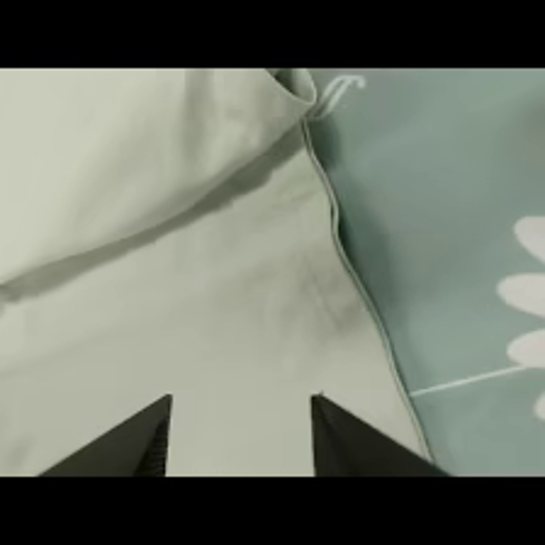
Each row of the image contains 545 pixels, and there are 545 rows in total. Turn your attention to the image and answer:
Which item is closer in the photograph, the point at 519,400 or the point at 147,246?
the point at 519,400

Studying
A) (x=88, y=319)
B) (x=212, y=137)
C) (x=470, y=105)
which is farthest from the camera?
(x=88, y=319)

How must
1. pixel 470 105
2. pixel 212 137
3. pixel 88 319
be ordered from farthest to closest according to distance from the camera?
pixel 88 319, pixel 212 137, pixel 470 105

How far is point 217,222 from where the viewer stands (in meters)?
0.262

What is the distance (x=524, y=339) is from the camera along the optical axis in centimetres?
18.5

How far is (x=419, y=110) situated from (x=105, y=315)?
8.26 inches

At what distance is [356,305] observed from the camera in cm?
22.4

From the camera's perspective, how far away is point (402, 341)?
0.215 metres

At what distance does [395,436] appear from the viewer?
0.750 ft

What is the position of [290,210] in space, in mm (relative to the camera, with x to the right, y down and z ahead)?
(23, -39, 236)

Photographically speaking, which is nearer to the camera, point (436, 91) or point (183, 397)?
point (436, 91)

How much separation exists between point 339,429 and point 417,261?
0.250ft

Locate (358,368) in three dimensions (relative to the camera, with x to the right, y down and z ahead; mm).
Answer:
(50, 27, 230)

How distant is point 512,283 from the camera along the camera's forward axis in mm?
183

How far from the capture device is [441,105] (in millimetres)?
188

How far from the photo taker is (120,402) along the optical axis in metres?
0.332

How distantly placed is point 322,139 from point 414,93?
0.040 meters

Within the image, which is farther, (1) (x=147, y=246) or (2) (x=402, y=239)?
(1) (x=147, y=246)

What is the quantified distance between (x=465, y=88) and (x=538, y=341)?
0.281 feet

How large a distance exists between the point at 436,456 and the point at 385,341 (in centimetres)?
5.0

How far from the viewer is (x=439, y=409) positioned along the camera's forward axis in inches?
8.42

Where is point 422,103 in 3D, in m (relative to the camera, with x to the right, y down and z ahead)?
(0.064, -0.068, 0.191)

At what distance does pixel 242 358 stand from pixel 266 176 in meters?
0.088
